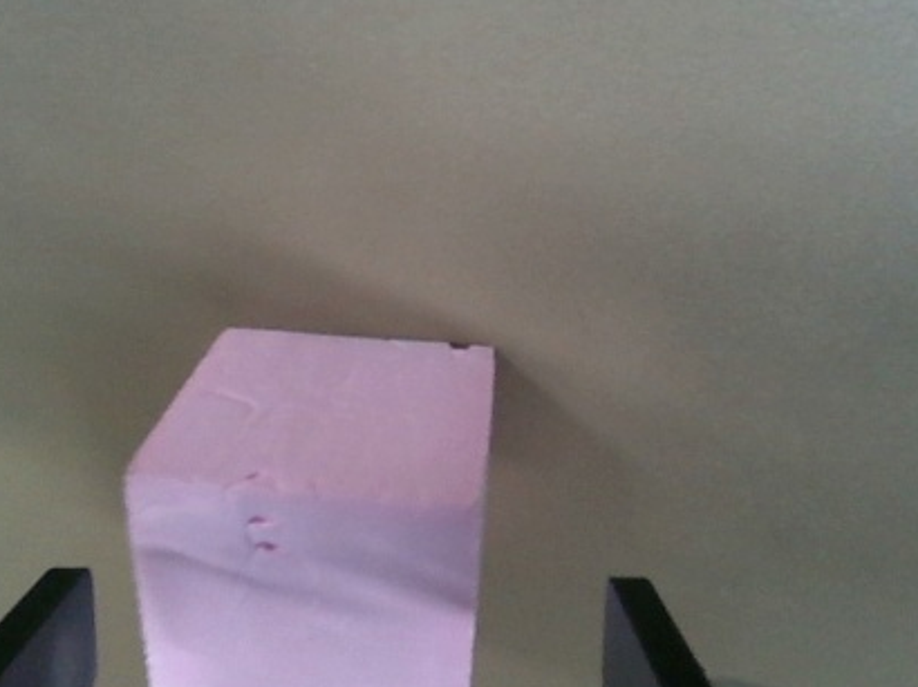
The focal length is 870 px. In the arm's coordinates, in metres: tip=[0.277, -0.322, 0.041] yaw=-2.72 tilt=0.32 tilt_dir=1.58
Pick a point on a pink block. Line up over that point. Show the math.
Pink block: at (316, 533)
Spot straight below the gripper: (351, 619)
Offset right in the image: about -0.002 m
Offset up in the image: about 0.027 m
Image right, in the arm's axes = (cos(yaw), sin(yaw)) = (cos(-2.72), sin(-2.72)) = (-0.912, -0.409)
Image up, in the arm's axes = (-sin(yaw), cos(yaw)) = (0.409, -0.912)
Move = offset right * image right + offset up * image up = -0.002 * (-0.912, -0.409) + 0.027 * (0.409, -0.912) = (0.013, -0.024) m
New position = tip + move = (0.277, -0.322) + (0.013, -0.024) = (0.290, -0.346) m
Length of the move = sqrt(0.013^2 + (-0.024)^2) = 0.027 m
Lined up before the move (within 0.02 m)? 0.027 >= 0.02, so no
